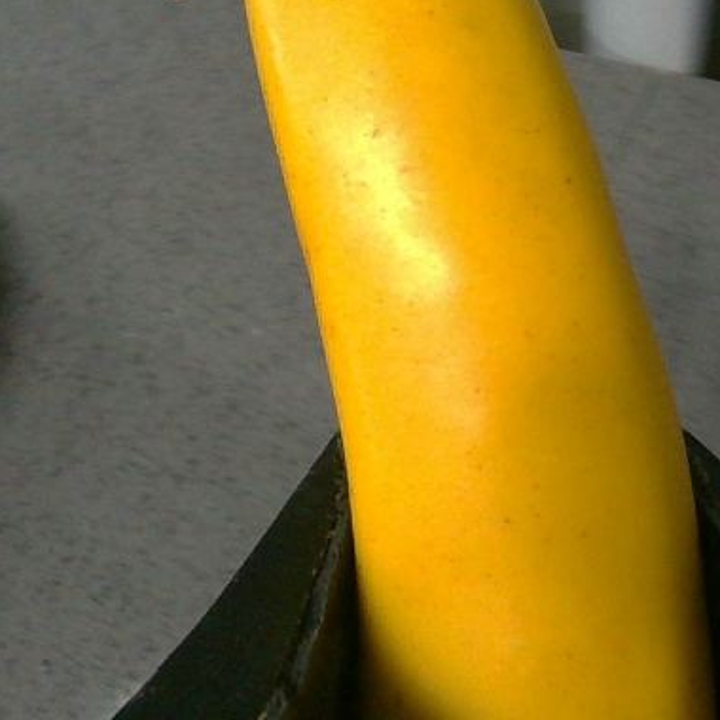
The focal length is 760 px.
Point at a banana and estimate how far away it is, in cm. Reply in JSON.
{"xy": [467, 304], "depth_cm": 7.0}
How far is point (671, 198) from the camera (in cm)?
31.5
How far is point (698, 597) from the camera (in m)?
0.075
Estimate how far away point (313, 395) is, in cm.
30.5
